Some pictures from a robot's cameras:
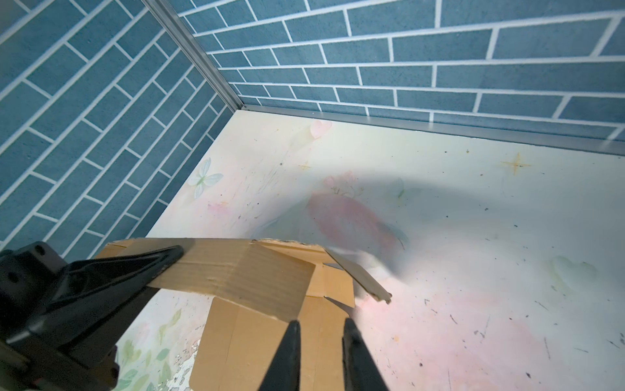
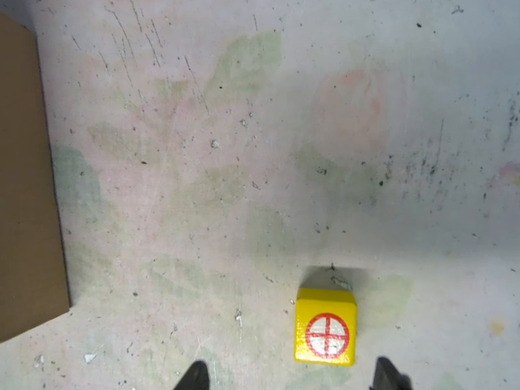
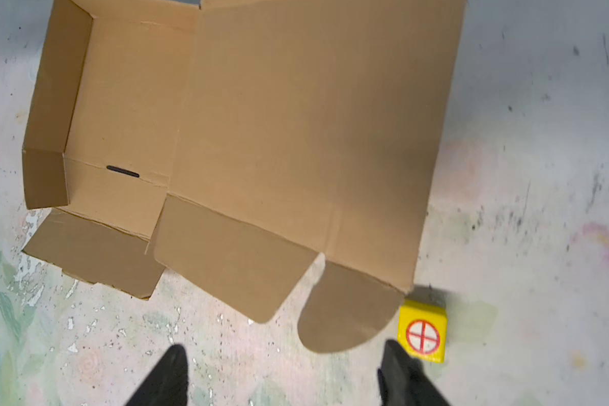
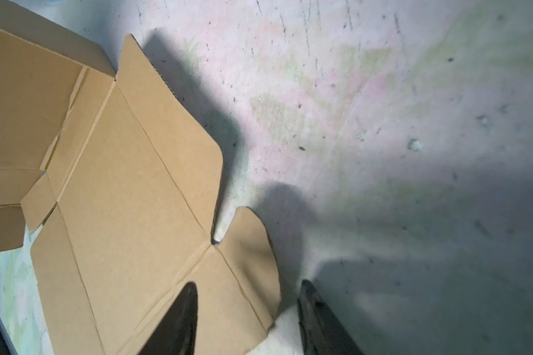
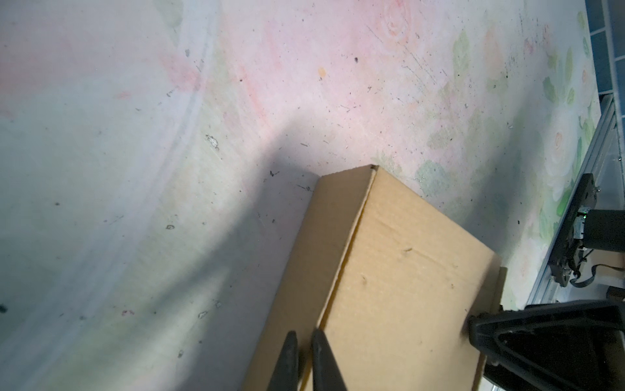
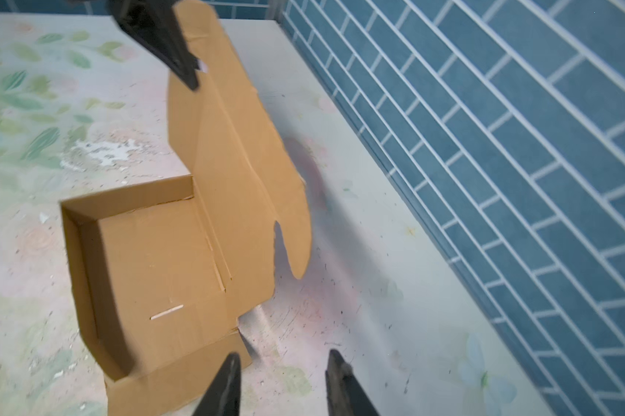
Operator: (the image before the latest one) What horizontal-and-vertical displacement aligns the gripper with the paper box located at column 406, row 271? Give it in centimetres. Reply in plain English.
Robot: Approximately 5.6 cm right and 1.0 cm up.
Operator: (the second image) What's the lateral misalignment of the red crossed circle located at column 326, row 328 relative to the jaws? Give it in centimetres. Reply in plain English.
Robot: 2.1 cm right, roughly.
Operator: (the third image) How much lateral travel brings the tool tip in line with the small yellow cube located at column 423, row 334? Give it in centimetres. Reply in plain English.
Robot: Just about 9.7 cm right.
